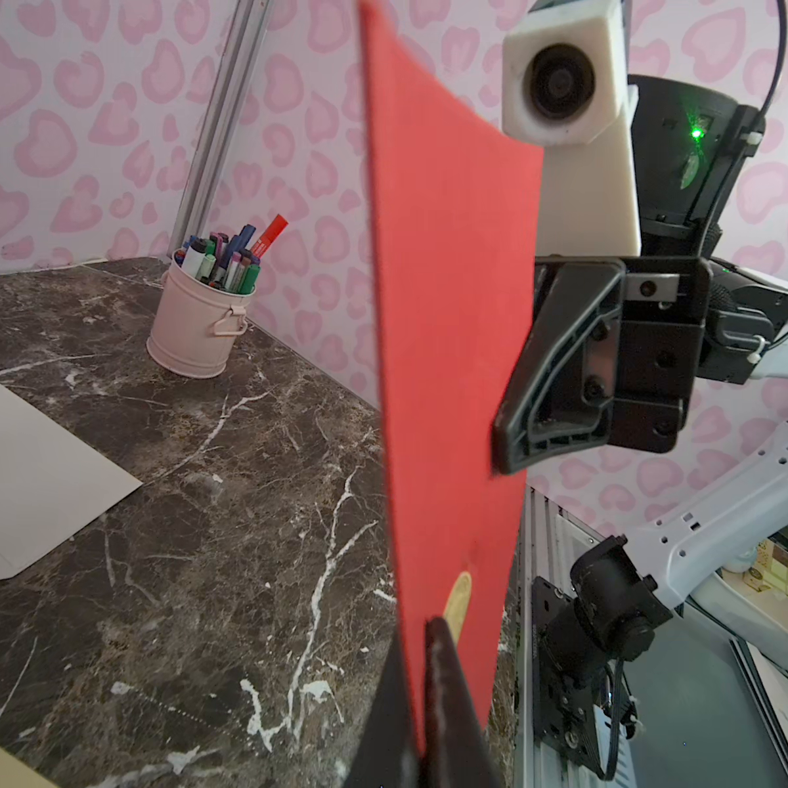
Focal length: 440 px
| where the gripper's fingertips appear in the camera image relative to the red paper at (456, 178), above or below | below |
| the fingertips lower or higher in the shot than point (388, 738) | higher |
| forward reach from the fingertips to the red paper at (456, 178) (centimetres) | 1.5 |
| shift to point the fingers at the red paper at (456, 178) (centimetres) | right by 0.5 / up by 8.5 |
